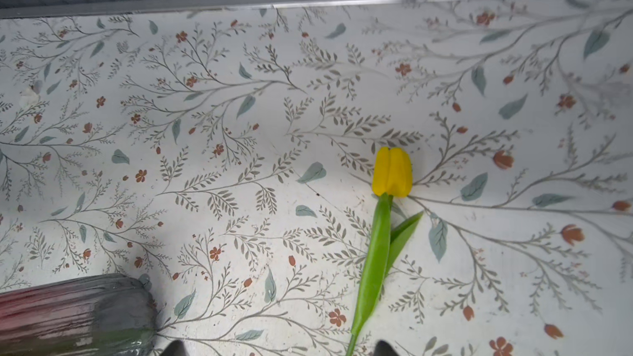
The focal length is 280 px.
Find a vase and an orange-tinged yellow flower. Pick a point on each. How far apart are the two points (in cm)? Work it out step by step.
Vase: at (46, 345), depth ≈ 20.1 cm
Orange-tinged yellow flower: at (393, 163), depth ≈ 23.8 cm
Gap across the image ≈ 28.9 cm
Depth gap = 23.8 − 20.1 = 3.7 cm
Distance = √(gap across the image² + depth gap²) = √(28.9² + 3.7²) = 29.1 cm
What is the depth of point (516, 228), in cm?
23.0
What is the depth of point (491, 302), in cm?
22.6
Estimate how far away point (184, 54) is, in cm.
37.8
